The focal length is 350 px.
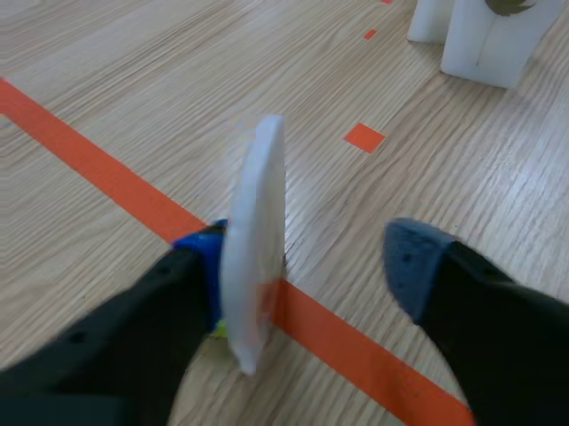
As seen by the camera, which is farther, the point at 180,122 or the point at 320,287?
the point at 180,122

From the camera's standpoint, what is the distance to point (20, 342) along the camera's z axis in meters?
0.150

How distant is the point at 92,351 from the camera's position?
0.214ft

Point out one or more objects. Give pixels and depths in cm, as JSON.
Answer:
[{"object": "white leaf card", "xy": [254, 240], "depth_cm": 9.3}]

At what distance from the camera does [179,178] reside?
199mm

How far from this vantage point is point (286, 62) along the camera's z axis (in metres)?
0.259

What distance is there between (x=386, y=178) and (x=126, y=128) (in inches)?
6.46

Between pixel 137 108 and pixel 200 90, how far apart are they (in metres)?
0.044

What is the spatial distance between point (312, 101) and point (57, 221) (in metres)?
0.168

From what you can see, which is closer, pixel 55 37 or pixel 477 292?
pixel 477 292

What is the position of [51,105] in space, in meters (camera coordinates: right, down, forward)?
(-0.160, -0.078, 0.234)

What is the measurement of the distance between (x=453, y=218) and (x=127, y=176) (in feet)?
0.598

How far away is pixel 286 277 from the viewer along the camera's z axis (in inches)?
6.54

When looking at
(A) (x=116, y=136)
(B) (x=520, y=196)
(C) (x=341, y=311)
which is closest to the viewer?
(C) (x=341, y=311)

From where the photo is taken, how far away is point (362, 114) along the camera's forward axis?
22.8 cm

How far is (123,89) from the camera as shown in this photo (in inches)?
9.54

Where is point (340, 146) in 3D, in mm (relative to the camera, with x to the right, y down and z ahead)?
(32, -45, 212)

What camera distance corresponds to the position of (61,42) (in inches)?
10.80
